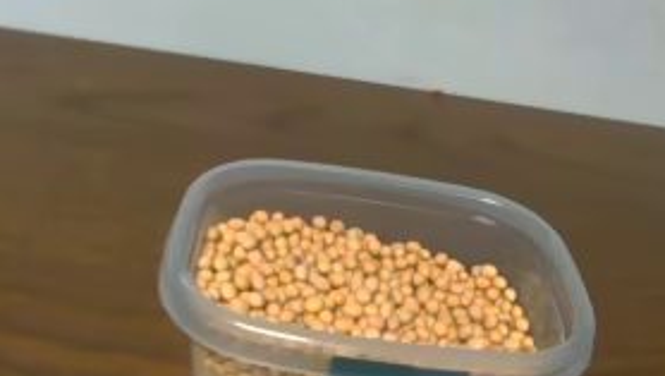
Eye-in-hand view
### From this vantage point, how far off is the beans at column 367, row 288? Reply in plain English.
The beans at column 367, row 288 is at a depth of 304 mm.

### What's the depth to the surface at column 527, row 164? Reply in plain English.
Along the camera's viewing axis, the surface at column 527, row 164 is 533 mm out.

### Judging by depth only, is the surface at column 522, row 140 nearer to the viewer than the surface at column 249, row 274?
no

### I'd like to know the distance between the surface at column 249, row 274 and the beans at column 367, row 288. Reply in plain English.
From the surface at column 249, row 274 to the beans at column 367, row 288 it is 46 mm.

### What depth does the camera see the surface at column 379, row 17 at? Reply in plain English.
The depth of the surface at column 379, row 17 is 588 mm.

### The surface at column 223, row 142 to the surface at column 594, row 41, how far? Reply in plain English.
The segment joining the surface at column 223, row 142 and the surface at column 594, row 41 has a length of 300 mm.

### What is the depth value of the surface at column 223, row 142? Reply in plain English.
The z-distance from the camera to the surface at column 223, row 142 is 496 mm.

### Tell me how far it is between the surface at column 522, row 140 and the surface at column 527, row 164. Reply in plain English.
The 3D distance between the surface at column 522, row 140 and the surface at column 527, row 164 comes to 38 mm.

